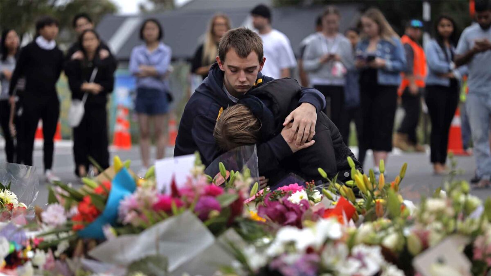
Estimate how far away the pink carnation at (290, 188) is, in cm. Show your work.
Opposite edges: (277, 189), (303, 185)
Real size ≈ 9.8 cm
Apparent size = √((303 - 277)² + (189 - 185)²) = 26 px
Focal length ≈ 1590 px
Distance = focal length × real size / apparent size = 1590 × 9.8 / 26 = 599.3 cm
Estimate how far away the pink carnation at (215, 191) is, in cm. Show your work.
Opposite edges: (204, 188), (223, 192)
Real size ≈ 4.9 cm
Apparent size = √((223 - 204)² + (192 - 188)²) = 19 px
Distance = focal length × real size / apparent size = 1590 × 4.9 / 19 = 410.1 cm
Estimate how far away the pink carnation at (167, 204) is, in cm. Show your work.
Opposite edges: (156, 201), (182, 205)
Real size ≈ 6.5 cm
Apparent size = √((182 - 156)² + (205 - 201)²) = 26 px
Distance = focal length × real size / apparent size = 1590 × 6.5 / 26 = 397.5 cm
